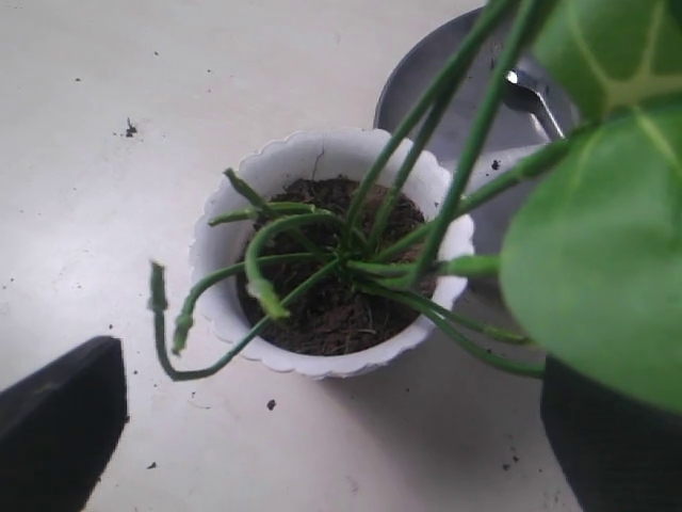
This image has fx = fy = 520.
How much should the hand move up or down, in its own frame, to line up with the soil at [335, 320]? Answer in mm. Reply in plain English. For the arm to point straight at the soil at [335, 320], its up/down shift in the gripper's own frame is 52 mm down.
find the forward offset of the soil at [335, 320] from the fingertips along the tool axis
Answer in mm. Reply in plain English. The along-axis distance from the fingertips to the soil at [335, 320] works out to 117 mm.
